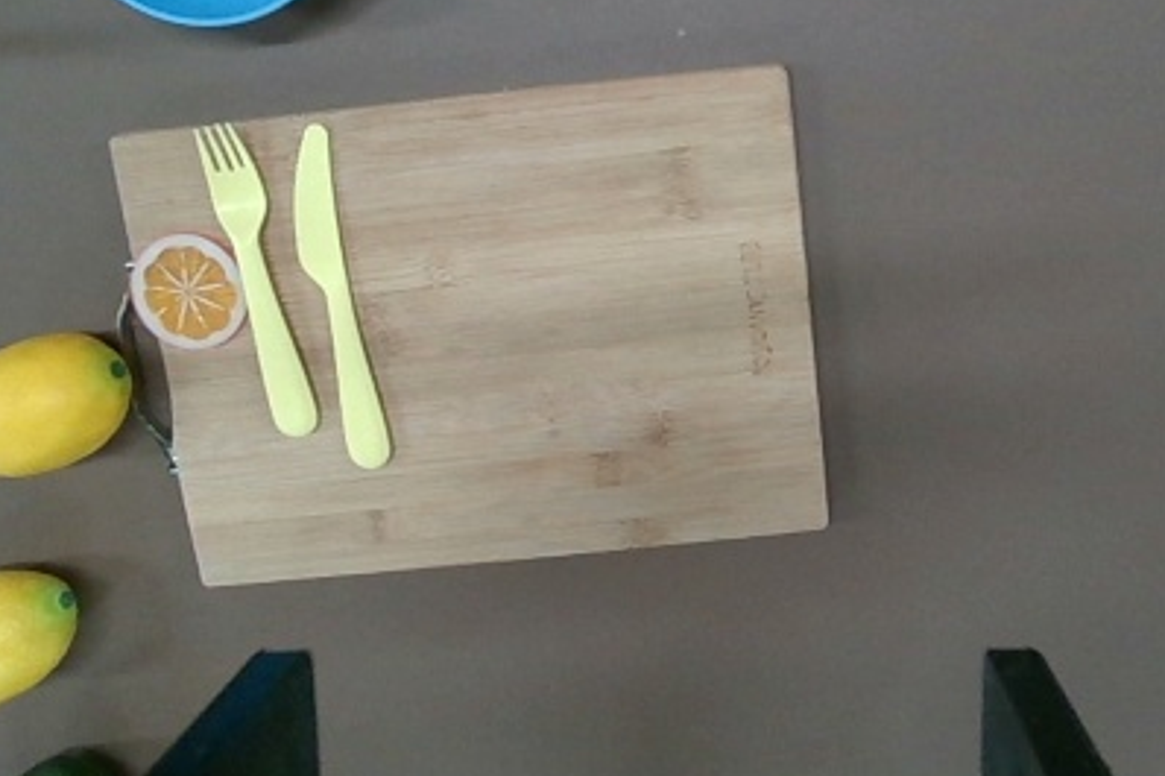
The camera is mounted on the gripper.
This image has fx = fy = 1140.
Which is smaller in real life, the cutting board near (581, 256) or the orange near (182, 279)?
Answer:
the orange
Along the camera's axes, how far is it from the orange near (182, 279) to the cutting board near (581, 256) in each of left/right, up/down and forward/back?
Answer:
195 millimetres right, 11 millimetres up, 4 millimetres forward
